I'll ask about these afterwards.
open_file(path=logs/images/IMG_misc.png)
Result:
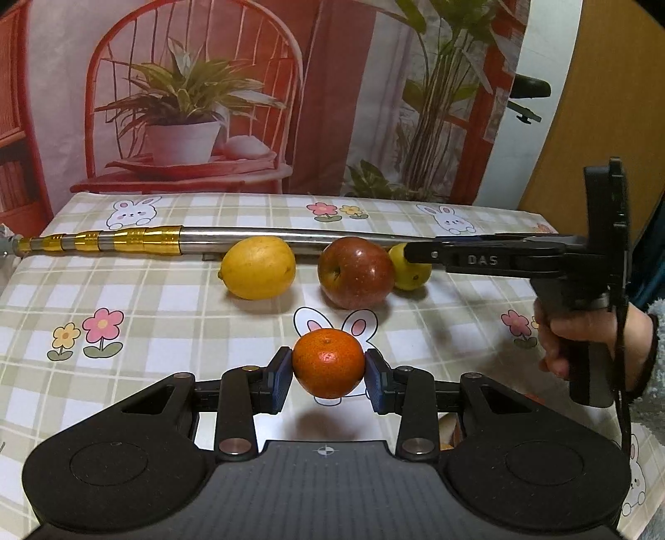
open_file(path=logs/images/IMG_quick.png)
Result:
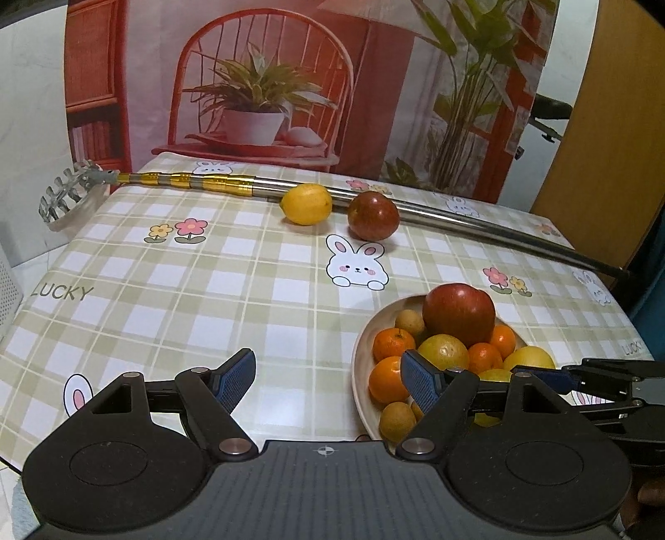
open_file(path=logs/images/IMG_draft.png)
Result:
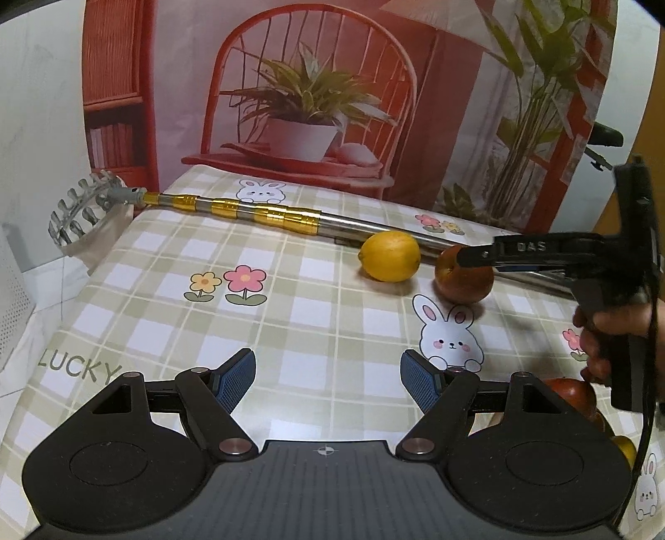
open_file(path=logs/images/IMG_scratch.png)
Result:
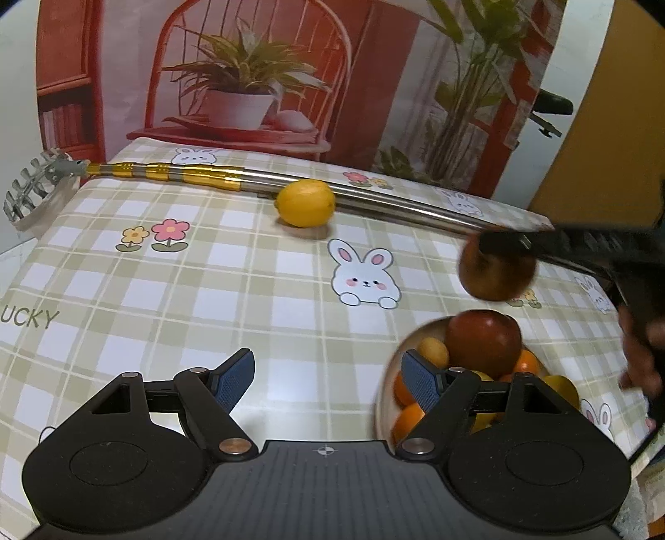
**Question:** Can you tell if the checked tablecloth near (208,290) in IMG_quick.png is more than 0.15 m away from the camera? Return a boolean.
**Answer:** true

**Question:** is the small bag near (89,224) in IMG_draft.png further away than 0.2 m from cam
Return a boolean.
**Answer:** true

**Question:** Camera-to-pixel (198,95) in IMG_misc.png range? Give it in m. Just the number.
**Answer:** 0.443

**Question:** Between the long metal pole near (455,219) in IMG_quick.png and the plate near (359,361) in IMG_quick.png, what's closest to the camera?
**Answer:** plate

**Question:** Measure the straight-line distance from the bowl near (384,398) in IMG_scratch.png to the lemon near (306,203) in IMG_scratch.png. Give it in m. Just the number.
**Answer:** 0.206

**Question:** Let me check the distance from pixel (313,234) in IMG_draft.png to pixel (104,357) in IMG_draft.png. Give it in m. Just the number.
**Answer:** 0.263

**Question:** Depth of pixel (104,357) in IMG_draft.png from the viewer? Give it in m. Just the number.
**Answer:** 0.200

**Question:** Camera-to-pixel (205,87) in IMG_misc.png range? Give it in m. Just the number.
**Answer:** 0.438

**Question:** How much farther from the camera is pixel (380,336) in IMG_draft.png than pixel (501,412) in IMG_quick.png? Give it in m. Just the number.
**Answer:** 0.187

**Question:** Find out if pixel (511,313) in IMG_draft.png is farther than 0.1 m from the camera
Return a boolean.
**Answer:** true

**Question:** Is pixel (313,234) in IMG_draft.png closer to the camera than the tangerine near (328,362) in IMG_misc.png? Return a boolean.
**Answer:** false

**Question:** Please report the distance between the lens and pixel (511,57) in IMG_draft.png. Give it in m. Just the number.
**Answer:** 0.438

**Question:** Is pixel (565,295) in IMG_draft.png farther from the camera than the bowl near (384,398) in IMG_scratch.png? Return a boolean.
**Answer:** true

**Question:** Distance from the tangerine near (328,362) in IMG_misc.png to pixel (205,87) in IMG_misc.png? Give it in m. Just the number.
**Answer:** 0.528

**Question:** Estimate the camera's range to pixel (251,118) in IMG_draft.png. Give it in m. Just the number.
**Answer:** 0.558

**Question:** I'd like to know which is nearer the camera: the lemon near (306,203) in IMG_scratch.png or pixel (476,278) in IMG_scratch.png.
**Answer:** pixel (476,278) in IMG_scratch.png

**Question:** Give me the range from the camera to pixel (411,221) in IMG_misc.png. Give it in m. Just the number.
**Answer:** 0.427

